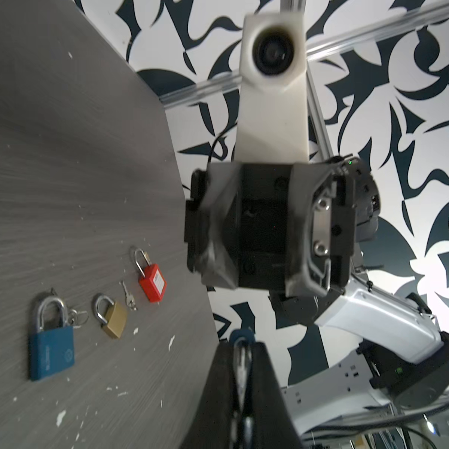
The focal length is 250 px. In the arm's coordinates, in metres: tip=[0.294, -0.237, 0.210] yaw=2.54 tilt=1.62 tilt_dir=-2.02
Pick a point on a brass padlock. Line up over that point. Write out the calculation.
Brass padlock: pixel (113, 320)
Spot straight below the gripper: left of the image
Gap right in the image ≈ 0.078 m
Gap up in the image ≈ 0.186 m
Image right, in the arm's axes = (cos(yaw), sin(yaw)) = (cos(2.54), sin(2.54)) = (-0.824, 0.566)
Image up, in the arm's axes = (-sin(yaw), cos(yaw)) = (-0.566, -0.824)
Move = gap right × image right + gap up × image up = 0.078 × (-0.824, 0.566) + 0.186 × (-0.566, -0.824) = (-0.170, -0.109) m
Goal = tip + move = (0.294, -0.237) + (-0.170, -0.109) = (0.124, -0.346) m
Length of the move = √((-0.170)² + (-0.109)²) = 0.202 m
Lined up already (within 0.02 m)? 0.202 ≥ 0.02, so no
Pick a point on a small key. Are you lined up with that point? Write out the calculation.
Small key: pixel (128, 295)
Spot straight below the gripper: left of the image
Gap right in the image ≈ 0.080 m
Gap up in the image ≈ 0.242 m
Image right, in the arm's axes = (cos(yaw), sin(yaw)) = (cos(2.54), sin(2.54)) = (-0.824, 0.566)
Image up, in the arm's axes = (-sin(yaw), cos(yaw)) = (-0.566, -0.824)
Move = gap right × image right + gap up × image up = 0.080 × (-0.824, 0.566) + 0.242 × (-0.566, -0.824) = (-0.203, -0.154) m
Goal = tip + move = (0.294, -0.237) + (-0.203, -0.154) = (0.091, -0.391) m
Length of the move = √((-0.203)² + (-0.154)²) = 0.255 m
Lined up (within 0.02 m)? 0.255 ≥ 0.02, so no
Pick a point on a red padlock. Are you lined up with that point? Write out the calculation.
Red padlock: pixel (153, 284)
Spot straight below the gripper: left of the image
Gap right in the image ≈ 0.095 m
Gap up in the image ≈ 0.281 m
Image right, in the arm's axes = (cos(yaw), sin(yaw)) = (cos(2.54), sin(2.54)) = (-0.824, 0.566)
Image up, in the arm's axes = (-sin(yaw), cos(yaw)) = (-0.566, -0.824)
Move = gap right × image right + gap up × image up = 0.095 × (-0.824, 0.566) + 0.281 × (-0.566, -0.824) = (-0.237, -0.178) m
Goal = tip + move = (0.294, -0.237) + (-0.237, -0.178) = (0.057, -0.415) m
Length of the move = √((-0.237)² + (-0.178)²) = 0.296 m
Lined up (within 0.02 m)? 0.296 ≥ 0.02, so no
